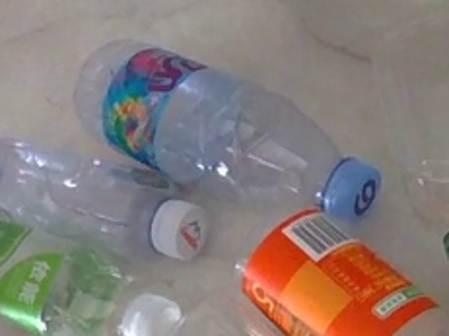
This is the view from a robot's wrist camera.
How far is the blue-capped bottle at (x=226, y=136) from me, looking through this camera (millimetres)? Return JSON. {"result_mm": 423}
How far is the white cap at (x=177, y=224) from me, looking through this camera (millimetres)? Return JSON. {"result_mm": 427}
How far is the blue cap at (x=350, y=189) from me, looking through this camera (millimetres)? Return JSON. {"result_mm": 378}
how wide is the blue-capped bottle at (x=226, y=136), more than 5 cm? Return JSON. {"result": true}
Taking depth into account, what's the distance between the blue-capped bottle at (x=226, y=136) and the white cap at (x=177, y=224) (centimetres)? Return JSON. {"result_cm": 5.5}
